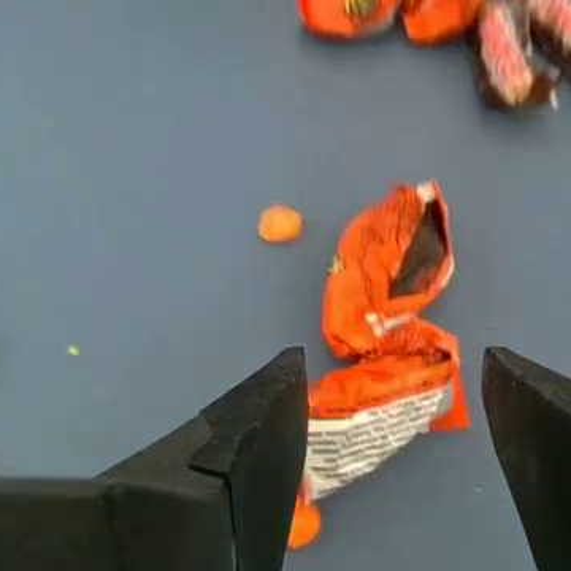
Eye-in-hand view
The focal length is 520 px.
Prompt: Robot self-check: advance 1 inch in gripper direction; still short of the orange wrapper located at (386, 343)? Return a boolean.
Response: True

